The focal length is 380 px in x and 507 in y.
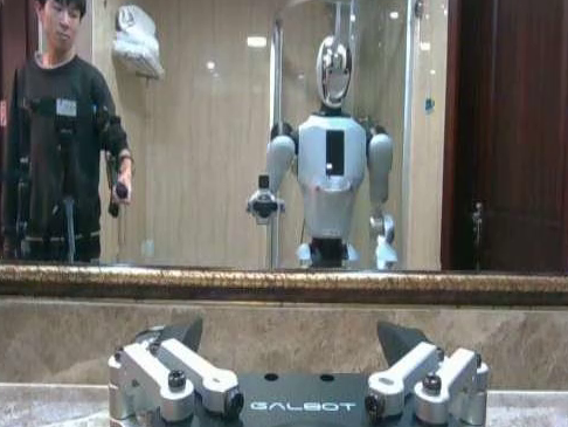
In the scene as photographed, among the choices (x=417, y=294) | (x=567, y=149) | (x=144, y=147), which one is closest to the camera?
(x=417, y=294)

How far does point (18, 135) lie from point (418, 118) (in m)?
2.507

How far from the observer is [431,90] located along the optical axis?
285.5 centimetres

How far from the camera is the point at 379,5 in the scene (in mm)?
2452

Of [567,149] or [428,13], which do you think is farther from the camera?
[428,13]

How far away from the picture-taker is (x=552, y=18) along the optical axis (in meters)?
1.476

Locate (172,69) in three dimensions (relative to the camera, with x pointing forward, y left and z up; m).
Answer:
(3.184, 0.937, 0.908)

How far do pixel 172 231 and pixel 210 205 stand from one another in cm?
37.1

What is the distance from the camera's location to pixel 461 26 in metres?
1.871

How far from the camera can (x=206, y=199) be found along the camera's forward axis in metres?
3.320

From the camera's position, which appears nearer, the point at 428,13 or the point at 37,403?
the point at 37,403

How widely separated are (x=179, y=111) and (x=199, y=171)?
0.413 meters

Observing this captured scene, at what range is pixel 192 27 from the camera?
3.176m

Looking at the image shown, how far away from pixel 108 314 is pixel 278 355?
0.321m

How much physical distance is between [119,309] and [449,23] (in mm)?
1840

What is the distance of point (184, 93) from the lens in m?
3.216

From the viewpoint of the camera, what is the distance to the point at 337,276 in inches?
28.43

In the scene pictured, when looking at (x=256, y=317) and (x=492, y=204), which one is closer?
(x=256, y=317)

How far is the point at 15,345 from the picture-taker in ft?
2.204

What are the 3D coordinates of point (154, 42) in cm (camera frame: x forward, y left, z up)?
(257.3, 87.9, 87.4)

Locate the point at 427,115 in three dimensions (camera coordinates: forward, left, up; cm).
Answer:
(287.7, -106.8, 55.0)

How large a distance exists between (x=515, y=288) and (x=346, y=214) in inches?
34.36

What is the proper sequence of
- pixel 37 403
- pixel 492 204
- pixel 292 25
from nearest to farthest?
pixel 37 403, pixel 492 204, pixel 292 25
